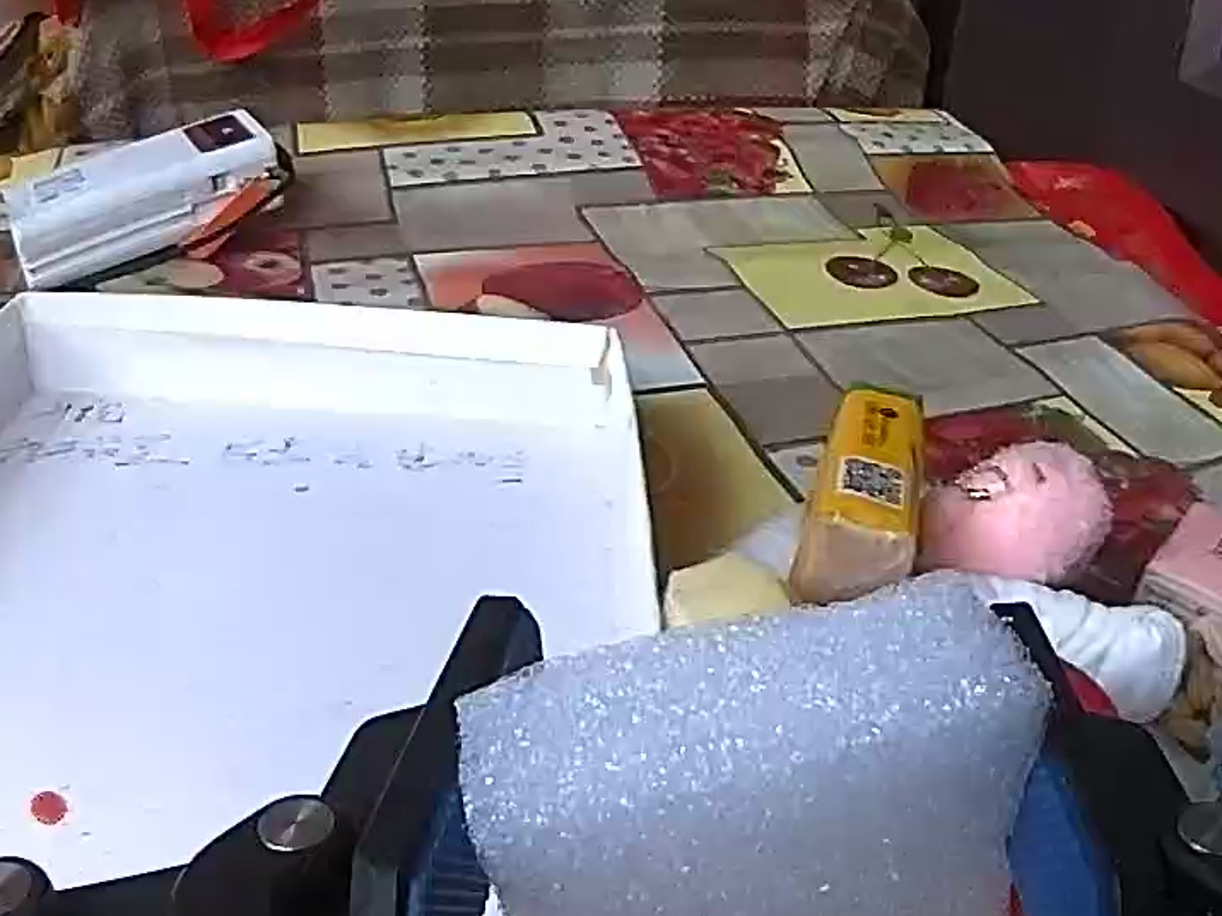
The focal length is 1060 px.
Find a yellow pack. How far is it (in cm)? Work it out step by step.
Location: (862, 496)
Endpoints: (810, 486), (922, 516)
Apparent size = sqrt((922 - 810)^2 + (516 - 486)^2) = 116 px
Actual size ≈ 3.0 cm
Distance = focal length * actual size / apparent size = 1060 * 3.0 / 116 = 27.4 cm
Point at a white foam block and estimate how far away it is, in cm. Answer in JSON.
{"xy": [764, 834], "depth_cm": 8.9}
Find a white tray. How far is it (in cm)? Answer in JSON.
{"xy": [115, 561], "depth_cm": 29.1}
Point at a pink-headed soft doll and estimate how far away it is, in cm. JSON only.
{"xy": [1021, 518], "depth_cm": 29.8}
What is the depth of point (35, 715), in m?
0.230
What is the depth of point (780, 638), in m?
0.099
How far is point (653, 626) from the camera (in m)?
0.254
